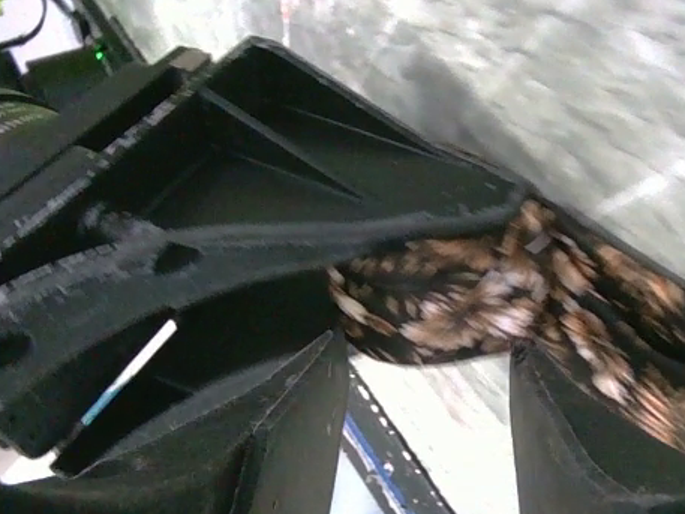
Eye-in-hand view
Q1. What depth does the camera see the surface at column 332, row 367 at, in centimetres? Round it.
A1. Roughly 13 cm

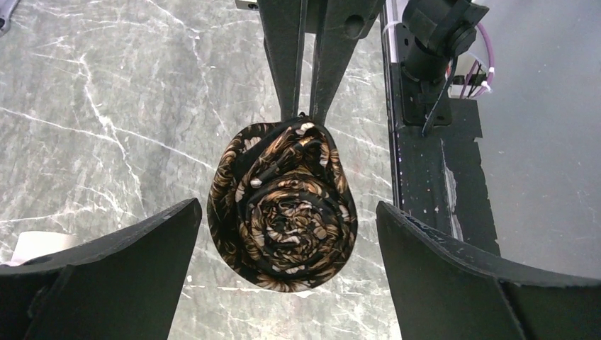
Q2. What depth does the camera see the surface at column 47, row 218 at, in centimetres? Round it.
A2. Roughly 41 cm

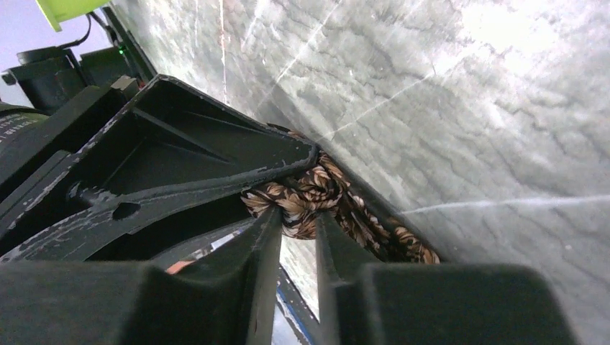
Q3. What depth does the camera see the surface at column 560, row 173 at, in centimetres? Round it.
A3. Roughly 7 cm

